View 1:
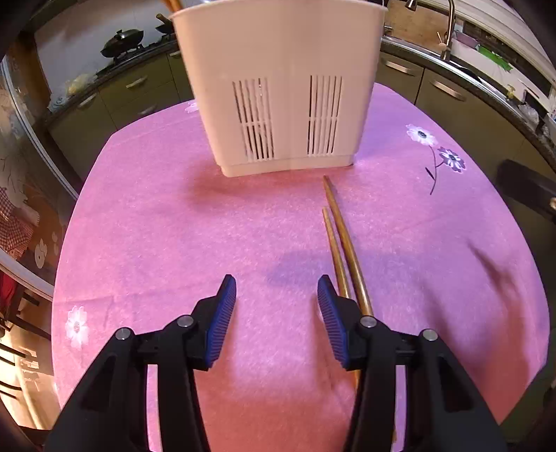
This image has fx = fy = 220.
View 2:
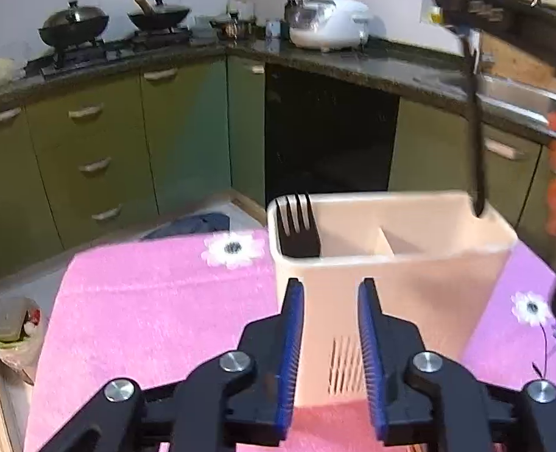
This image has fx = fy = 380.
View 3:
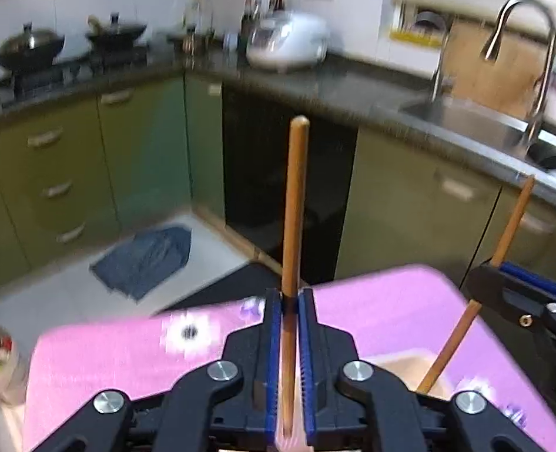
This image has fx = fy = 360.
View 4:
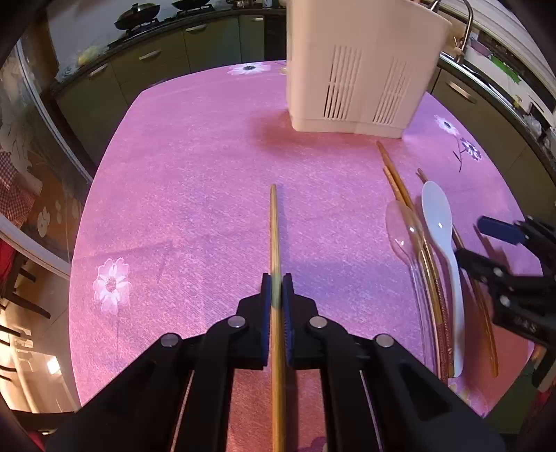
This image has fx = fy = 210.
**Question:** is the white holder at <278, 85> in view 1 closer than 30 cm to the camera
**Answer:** yes

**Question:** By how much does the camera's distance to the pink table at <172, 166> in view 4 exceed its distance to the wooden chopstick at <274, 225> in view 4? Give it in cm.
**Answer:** 3.2 cm

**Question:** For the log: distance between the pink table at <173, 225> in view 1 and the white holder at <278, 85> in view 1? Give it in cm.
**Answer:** 14.3 cm

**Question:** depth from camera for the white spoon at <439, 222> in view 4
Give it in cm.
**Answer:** 14.1 cm

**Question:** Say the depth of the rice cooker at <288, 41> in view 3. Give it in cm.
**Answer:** 118.2 cm

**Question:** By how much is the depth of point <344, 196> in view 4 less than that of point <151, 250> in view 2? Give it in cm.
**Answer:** 28.4 cm

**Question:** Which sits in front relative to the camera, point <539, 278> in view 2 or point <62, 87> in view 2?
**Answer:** point <539, 278> in view 2

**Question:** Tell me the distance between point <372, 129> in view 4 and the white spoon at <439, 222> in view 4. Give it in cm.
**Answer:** 11.8 cm

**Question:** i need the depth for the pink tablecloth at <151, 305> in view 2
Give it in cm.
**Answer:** 36.8 cm

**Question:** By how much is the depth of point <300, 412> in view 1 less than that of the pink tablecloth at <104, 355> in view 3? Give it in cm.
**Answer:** 28.4 cm

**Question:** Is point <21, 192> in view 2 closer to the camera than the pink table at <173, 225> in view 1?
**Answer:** no

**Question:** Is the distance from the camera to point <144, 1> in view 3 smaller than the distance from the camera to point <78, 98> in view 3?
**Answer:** no

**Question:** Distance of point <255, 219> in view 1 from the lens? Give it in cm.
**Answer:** 17.5 cm

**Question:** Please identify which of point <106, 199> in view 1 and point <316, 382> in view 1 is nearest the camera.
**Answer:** point <316, 382> in view 1

